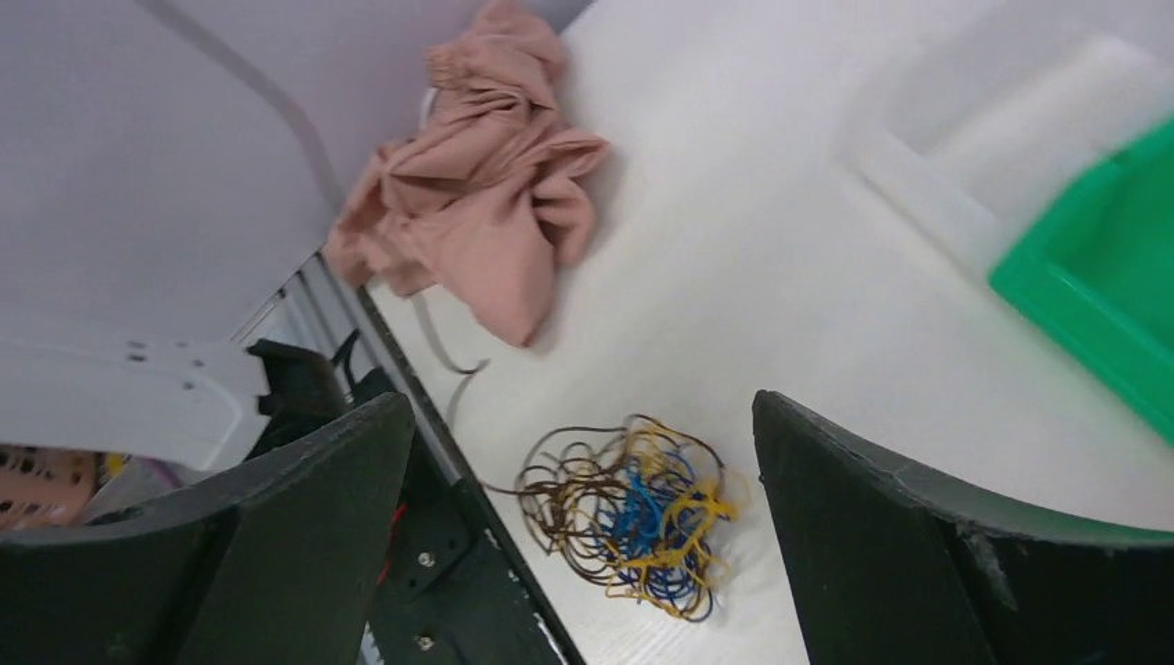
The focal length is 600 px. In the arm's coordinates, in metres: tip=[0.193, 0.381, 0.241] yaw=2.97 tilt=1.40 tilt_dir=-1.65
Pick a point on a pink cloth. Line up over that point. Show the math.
Pink cloth: at (467, 215)
Where the gripper would land: (769, 541)
Error right in the picture ~ -0.202 m
Error up in the picture ~ 0.268 m
Picture right, in the arm's axes = (cos(yaw), sin(yaw)) = (cos(2.97), sin(2.97)) = (-0.985, 0.171)
Picture up, in the arm's axes = (-sin(yaw), cos(yaw)) = (-0.171, -0.985)
Move = error right * picture right + error up * picture up = -0.202 * (-0.985, 0.171) + 0.268 * (-0.171, -0.985) = (0.153, -0.299) m
Goal = tip + move = (0.193, 0.381) + (0.153, -0.299) = (0.346, 0.082) m
Distance to move = sqrt(0.153**2 + (-0.299)**2) = 0.336 m
Lined up already (within 0.02 m)? 0.336 >= 0.02, so no
